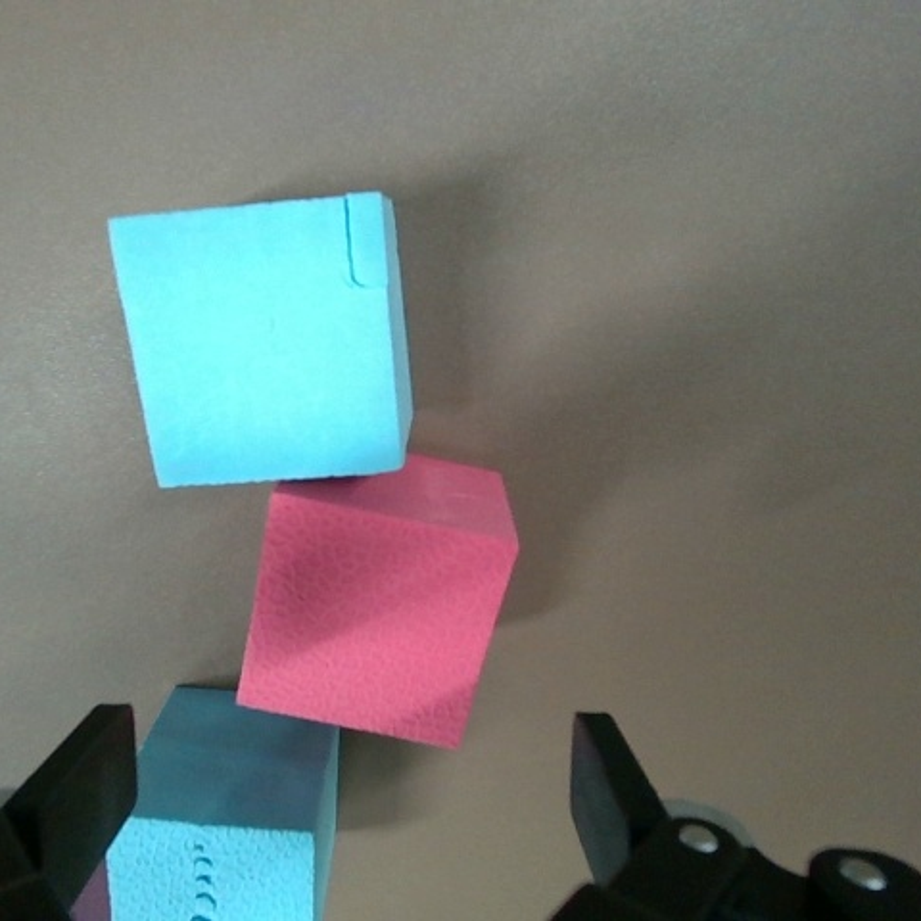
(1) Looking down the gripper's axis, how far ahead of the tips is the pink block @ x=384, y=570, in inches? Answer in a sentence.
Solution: Moving straight along its axis, the tool tip reaches the level of the pink block @ x=384, y=570 after 0.7 in.
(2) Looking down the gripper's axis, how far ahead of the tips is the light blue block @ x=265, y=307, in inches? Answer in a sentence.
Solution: Moving straight along its axis, the tool tip reaches the level of the light blue block @ x=265, y=307 after 0.2 in.
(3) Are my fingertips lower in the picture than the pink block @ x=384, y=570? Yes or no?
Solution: Yes.
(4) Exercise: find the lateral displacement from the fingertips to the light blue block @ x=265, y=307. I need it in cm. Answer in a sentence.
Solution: The TCP must translate sideways to align with the light blue block @ x=265, y=307, by 1.9 cm to the left.
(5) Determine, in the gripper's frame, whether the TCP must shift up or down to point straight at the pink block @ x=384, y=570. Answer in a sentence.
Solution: In gripper coordinates, the vertical direction toward the pink block @ x=384, y=570 is up.
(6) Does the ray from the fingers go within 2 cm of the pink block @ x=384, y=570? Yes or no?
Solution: no
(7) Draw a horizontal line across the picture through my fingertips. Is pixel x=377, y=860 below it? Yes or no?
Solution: Yes.
